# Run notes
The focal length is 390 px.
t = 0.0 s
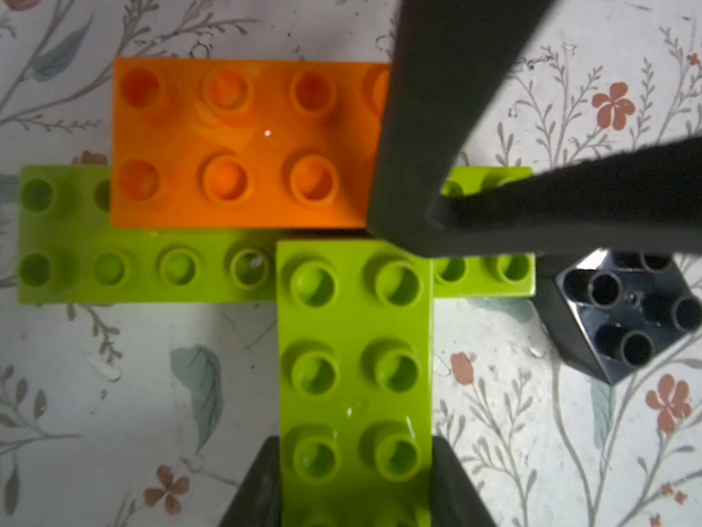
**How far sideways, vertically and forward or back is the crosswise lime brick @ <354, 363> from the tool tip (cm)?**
Left: 0.2 cm, up: 3.3 cm, back: 0.4 cm.

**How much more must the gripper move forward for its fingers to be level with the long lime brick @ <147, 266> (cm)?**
1.1 cm.

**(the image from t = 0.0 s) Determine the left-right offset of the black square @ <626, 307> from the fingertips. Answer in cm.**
Right: 6.8 cm.

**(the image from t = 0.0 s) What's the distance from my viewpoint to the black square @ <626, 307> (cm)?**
9.8 cm.

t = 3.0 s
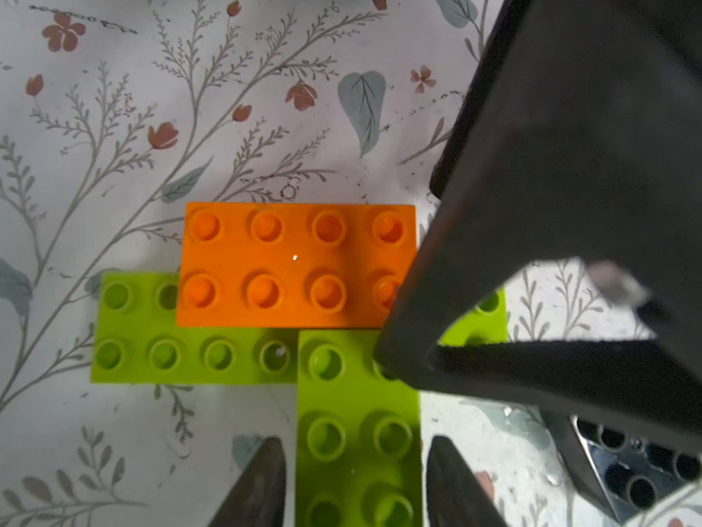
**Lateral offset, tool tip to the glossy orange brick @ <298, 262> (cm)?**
Left: 1.7 cm.

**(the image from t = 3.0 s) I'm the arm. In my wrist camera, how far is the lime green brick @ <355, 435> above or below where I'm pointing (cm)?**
Up: 0.9 cm.

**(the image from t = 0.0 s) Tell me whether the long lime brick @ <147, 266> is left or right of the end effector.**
Left.

